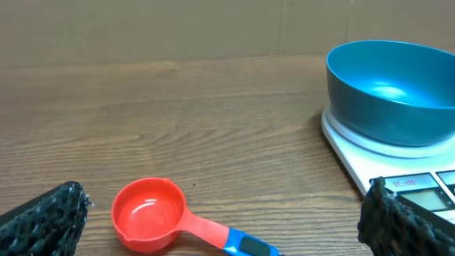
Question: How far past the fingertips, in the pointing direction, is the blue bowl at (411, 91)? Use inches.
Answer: 10.8

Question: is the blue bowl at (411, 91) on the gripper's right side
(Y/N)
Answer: Y

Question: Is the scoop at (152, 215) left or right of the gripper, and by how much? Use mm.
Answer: left by 70

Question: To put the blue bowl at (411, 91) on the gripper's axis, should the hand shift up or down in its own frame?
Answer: down

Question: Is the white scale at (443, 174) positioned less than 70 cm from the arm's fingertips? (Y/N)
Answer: Y

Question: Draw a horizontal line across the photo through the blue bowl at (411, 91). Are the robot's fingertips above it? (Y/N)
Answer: N

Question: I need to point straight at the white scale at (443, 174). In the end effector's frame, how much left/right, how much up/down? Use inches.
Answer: right by 8.6, down by 5.0

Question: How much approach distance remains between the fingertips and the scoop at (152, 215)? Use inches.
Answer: 4.8

